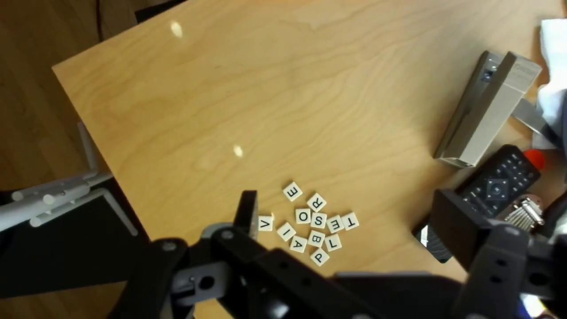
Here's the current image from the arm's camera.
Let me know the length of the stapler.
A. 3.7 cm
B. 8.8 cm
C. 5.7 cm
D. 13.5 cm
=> D
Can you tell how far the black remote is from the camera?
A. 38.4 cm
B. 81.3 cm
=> A
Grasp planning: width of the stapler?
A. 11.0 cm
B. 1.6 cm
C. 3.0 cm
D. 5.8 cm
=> D
